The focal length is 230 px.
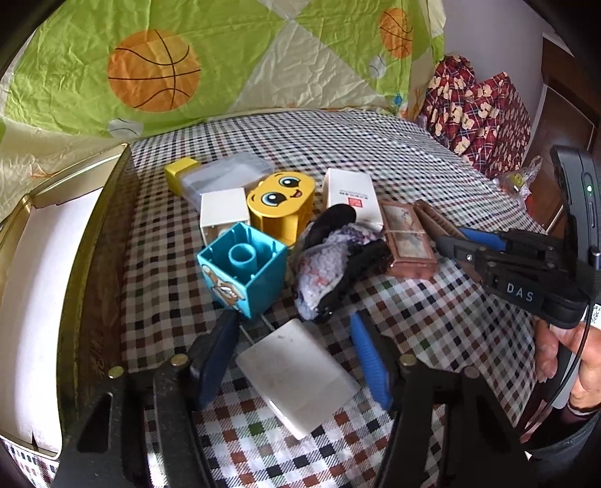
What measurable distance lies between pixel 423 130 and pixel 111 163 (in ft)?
2.123

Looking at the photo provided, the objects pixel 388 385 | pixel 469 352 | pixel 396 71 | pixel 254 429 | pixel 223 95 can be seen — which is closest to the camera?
pixel 388 385

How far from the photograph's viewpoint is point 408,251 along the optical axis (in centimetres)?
15.0

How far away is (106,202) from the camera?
12.3 cm

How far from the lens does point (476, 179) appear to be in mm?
311

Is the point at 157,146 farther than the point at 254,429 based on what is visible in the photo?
Yes

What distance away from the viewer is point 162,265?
144 millimetres

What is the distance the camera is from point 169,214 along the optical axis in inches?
7.14

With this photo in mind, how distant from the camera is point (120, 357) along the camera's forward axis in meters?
0.097

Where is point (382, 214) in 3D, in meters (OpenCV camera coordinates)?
(0.072, -0.034, 0.174)

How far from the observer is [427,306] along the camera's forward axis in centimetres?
13.8

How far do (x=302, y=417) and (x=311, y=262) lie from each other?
0.248 feet

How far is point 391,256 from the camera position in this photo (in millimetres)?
146

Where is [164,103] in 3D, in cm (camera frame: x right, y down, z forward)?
(-21.1, -25.1, 26.8)

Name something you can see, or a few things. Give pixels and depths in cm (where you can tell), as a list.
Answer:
- large gold tin [94, 225]
- copper-framed box [407, 240]: 15.7 cm
- yellow smiley block [282, 202]: 14.9 cm
- flat white box [296, 371]: 9.0 cm
- small white cube [223, 210]: 14.1 cm
- white carton [351, 191]: 17.6 cm

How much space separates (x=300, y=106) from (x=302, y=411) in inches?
19.75

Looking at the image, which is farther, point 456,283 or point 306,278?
point 456,283
